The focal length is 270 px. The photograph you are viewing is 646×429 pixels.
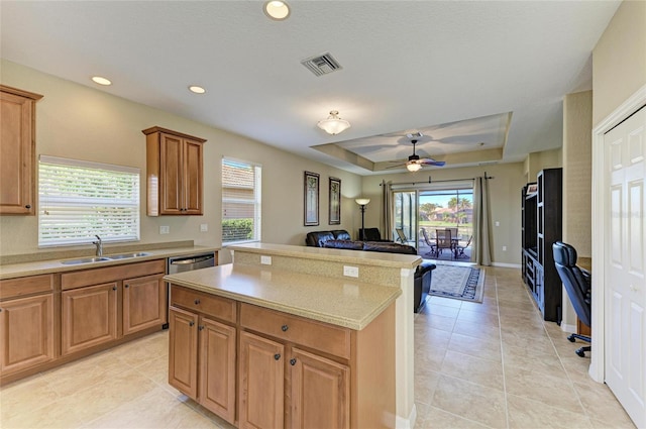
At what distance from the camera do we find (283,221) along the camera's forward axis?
232 inches

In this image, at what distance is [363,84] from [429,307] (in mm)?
3278

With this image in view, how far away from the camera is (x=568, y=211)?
122 inches

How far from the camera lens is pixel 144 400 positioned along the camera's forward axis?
211cm

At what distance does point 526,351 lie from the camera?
2809mm

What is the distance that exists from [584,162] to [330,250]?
3042 millimetres

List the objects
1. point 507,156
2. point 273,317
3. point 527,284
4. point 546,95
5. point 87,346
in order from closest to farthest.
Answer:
point 273,317, point 87,346, point 546,95, point 527,284, point 507,156

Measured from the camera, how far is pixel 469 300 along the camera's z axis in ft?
14.5

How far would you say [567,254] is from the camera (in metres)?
2.55

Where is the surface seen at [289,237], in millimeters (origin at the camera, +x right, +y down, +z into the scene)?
(-750, 515, 6070)

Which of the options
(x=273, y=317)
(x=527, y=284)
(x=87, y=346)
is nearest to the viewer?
(x=273, y=317)

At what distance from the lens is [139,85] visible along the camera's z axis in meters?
3.00

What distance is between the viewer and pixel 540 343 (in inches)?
117

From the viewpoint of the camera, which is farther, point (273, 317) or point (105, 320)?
point (105, 320)

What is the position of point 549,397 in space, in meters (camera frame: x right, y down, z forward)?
(1.76, 1.42, 2.12)

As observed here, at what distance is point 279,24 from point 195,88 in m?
1.52

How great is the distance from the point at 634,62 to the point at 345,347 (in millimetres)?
2486

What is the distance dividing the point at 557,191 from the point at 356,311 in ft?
12.2

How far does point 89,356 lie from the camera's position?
2730 mm

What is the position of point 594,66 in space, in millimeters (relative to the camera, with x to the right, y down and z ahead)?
(2302, -1260, 2326)

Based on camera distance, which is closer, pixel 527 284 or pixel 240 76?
pixel 240 76

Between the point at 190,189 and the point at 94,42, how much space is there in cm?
187

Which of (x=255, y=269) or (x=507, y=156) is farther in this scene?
(x=507, y=156)
